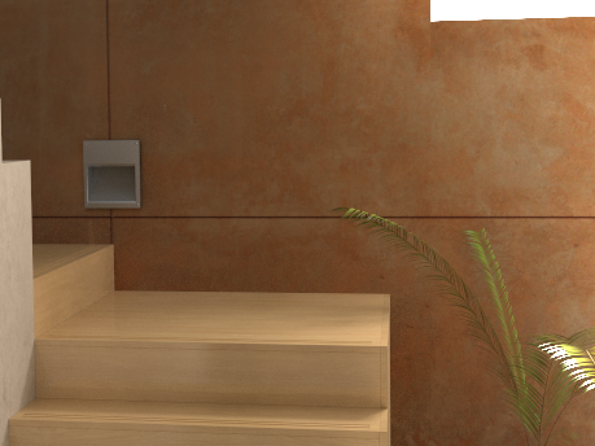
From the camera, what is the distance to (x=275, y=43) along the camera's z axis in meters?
4.28

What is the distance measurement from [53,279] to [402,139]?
1.42m

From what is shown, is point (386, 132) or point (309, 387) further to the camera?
point (386, 132)

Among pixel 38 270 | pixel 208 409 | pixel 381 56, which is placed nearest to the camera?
pixel 208 409

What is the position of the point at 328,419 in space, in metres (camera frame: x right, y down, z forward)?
(0.08, 0.54, 3.22)

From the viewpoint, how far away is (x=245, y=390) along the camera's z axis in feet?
11.1

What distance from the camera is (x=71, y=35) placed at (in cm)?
434

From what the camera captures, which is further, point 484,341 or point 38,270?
point 484,341

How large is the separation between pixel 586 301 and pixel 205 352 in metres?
1.58

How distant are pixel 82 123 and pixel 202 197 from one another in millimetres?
549

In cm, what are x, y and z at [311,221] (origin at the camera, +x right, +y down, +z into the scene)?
(5, -1, 432)

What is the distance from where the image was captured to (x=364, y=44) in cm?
425

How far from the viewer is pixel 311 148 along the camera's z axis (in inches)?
169

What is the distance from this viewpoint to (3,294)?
3.14 meters

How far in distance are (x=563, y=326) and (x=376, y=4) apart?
4.42 ft

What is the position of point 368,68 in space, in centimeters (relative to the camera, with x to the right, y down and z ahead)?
(26, -57, 426)

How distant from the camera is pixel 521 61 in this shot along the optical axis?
4.21 m

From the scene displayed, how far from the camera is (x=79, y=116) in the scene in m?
4.36

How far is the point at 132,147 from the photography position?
4.34 metres

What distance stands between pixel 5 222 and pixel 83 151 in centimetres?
123

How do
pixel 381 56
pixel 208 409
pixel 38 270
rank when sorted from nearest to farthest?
pixel 208 409, pixel 38 270, pixel 381 56

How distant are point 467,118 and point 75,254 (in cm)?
150

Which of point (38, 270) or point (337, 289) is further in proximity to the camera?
point (337, 289)
